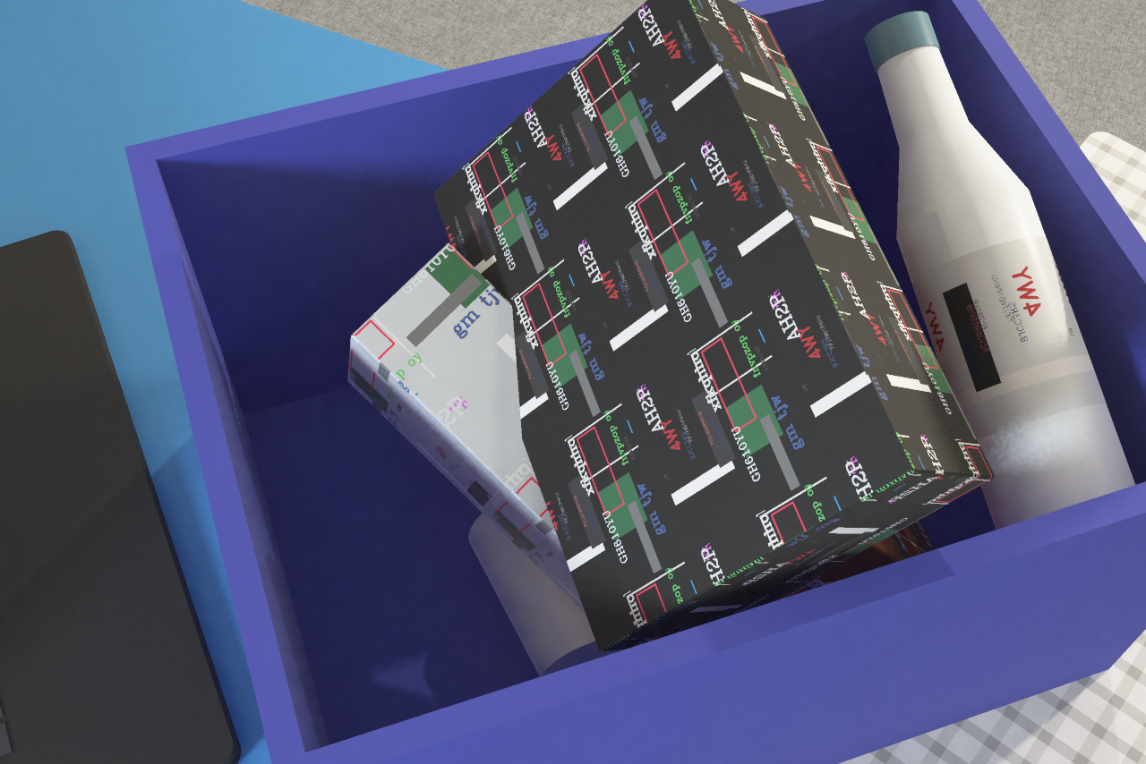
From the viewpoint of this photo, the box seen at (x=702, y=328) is 0.534 m away.
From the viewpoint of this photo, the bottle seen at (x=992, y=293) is 0.603 m away.
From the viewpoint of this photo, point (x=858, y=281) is 0.525 m away.
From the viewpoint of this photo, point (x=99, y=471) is 0.780 m away.
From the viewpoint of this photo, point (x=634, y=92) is 0.565 m away.
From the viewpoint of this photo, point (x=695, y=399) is 0.533 m away.
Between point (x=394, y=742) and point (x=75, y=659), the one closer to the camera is point (x=394, y=742).
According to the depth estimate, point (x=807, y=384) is 0.503 m from the camera.
